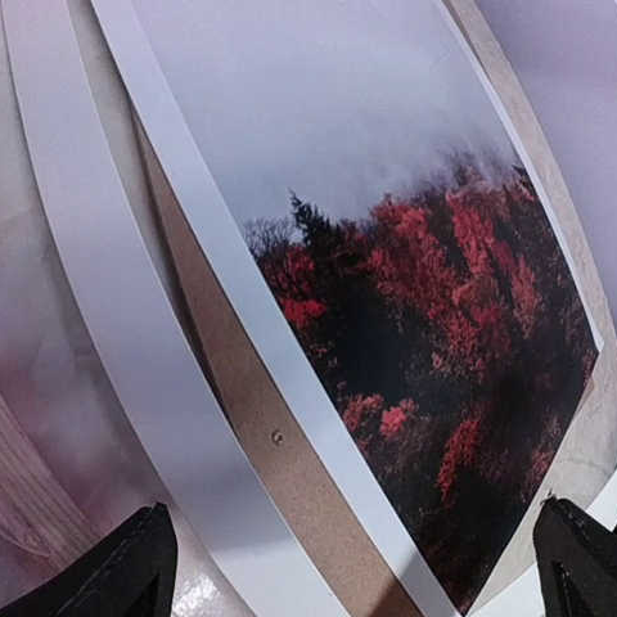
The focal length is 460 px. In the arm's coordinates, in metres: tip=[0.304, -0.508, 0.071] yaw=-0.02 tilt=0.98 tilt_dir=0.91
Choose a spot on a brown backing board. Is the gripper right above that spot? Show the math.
Brown backing board: pixel (257, 437)
Where the gripper would land: (236, 503)
Gap right in the image ≈ 0.008 m
Gap up in the image ≈ 0.022 m
Image right, in the arm's axes = (cos(yaw), sin(yaw)) = (cos(-0.02), sin(-0.02)) = (1.000, -0.020)
Image up, in the arm's axes = (-sin(yaw), cos(yaw)) = (0.020, 1.000)
Move = gap right × image right + gap up × image up = 0.008 × (1.000, -0.020) + 0.022 × (0.020, 1.000) = (0.008, 0.022) m
Target = tip + move = (0.304, -0.508) + (0.008, 0.022) = (0.312, -0.486) m
Length of the move = √(0.008² + 0.022²) = 0.023 m
Lined up (within 0.02 m)? 0.023 ≥ 0.02, so no
